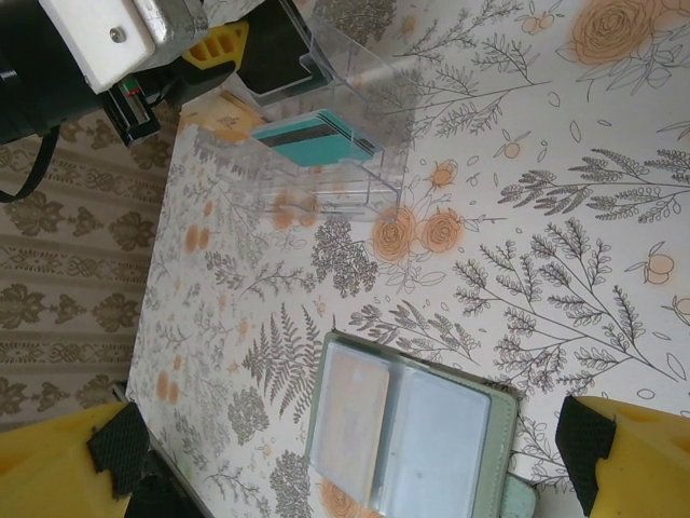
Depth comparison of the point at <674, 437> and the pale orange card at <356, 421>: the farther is the pale orange card at <356, 421>.
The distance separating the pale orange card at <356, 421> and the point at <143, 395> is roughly 45.6 cm.
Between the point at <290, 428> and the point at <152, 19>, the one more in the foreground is the point at <152, 19>.
